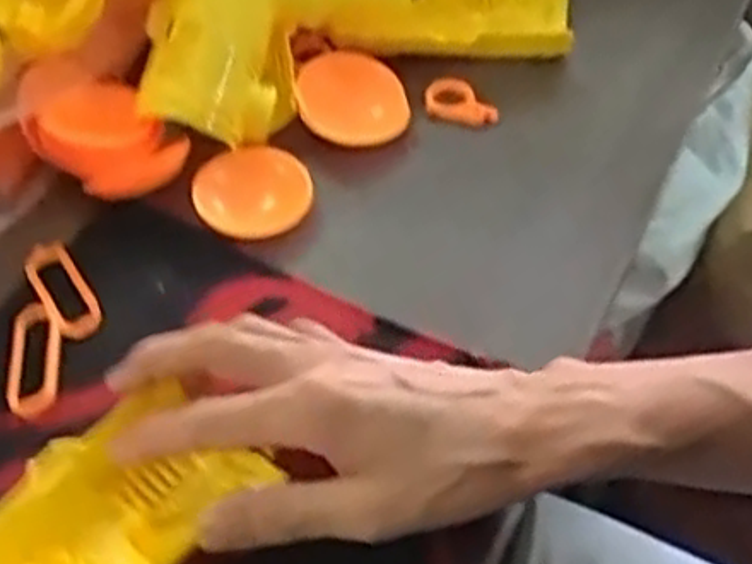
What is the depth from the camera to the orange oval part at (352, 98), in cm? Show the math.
Opposite edges: (295, 98), (407, 98)
True size across the view ≈ 5.7 cm
Apparent size = 407 - 295 = 112 px
Focal length ≈ 1080 px
Depth = focal length · true size / apparent size = 1080 · 5.7 / 112 = 55.0 cm
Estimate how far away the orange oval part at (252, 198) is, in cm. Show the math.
Opposite edges: (190, 192), (314, 192)
True size across the view ≈ 5.8 cm
Apparent size = 314 - 190 = 124 px
Depth = focal length · true size / apparent size = 1080 · 5.8 / 124 = 50.5 cm
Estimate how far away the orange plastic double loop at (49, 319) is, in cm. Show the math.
Opposite edges: (61, 242), (26, 419)
True size across the view ≈ 8.0 cm
Apparent size = √((61 - 26)² + (419 - 242)²) = 180 px
Depth = focal length · true size / apparent size = 1080 · 8.0 / 180 = 48.0 cm
